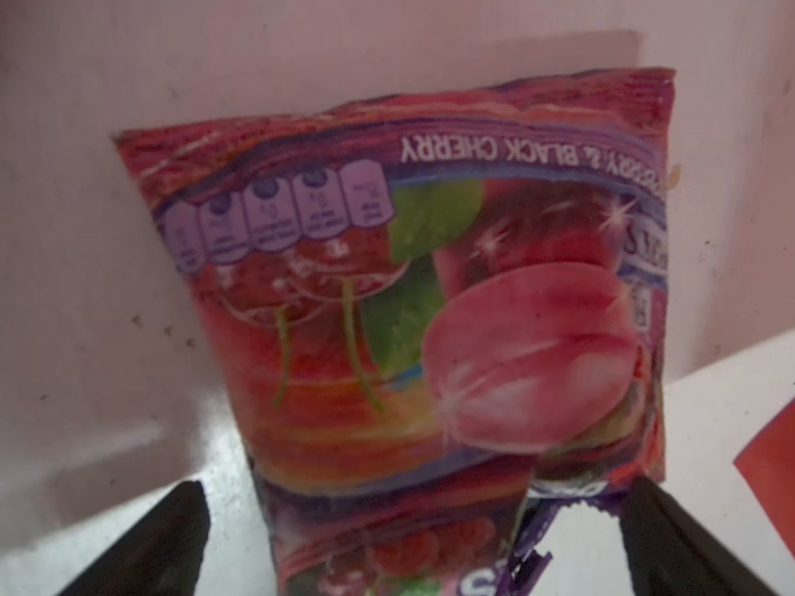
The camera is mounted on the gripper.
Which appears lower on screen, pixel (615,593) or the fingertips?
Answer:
Pixel (615,593).
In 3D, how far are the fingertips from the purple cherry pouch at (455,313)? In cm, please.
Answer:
4.4 cm.
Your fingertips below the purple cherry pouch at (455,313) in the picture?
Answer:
Yes.
